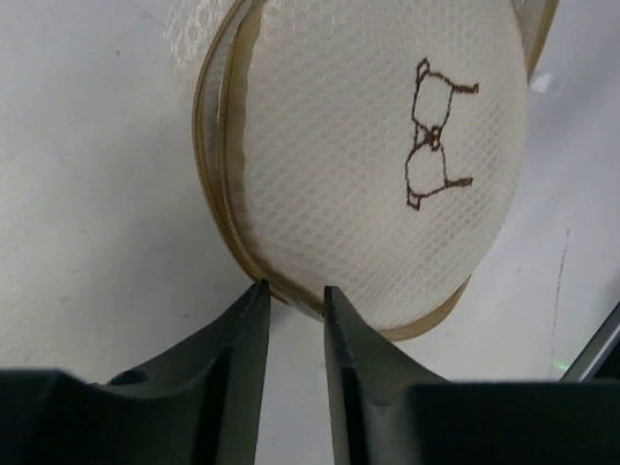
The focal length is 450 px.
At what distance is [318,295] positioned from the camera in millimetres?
159

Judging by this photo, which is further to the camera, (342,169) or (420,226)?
(420,226)

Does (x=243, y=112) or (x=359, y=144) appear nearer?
(x=243, y=112)

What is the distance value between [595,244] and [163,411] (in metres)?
0.330

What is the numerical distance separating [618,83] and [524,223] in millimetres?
135

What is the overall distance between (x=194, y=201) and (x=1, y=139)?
61 mm

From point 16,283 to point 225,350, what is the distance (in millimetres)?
90

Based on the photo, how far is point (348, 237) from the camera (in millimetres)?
157

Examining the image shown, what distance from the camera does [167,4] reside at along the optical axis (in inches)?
6.21

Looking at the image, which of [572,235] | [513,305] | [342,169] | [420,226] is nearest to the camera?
[342,169]

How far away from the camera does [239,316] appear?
112 millimetres

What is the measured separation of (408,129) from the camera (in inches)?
6.31

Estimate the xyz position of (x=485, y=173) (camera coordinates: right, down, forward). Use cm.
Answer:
(7.5, -2.5, 19.2)

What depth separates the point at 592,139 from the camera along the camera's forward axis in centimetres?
29.4

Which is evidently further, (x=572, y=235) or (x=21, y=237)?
(x=572, y=235)

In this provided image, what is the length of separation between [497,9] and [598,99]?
0.169m

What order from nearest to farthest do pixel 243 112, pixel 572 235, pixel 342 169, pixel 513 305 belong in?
pixel 243 112 → pixel 342 169 → pixel 513 305 → pixel 572 235

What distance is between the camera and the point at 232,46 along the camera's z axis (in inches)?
4.77

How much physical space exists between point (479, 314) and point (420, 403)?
233mm

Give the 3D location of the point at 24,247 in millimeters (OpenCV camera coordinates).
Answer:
(-89, 5, 141)

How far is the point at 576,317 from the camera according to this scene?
0.981 feet

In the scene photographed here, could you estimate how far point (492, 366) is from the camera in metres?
0.257

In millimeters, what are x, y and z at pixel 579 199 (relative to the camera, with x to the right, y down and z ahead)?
(175, -22, 290)
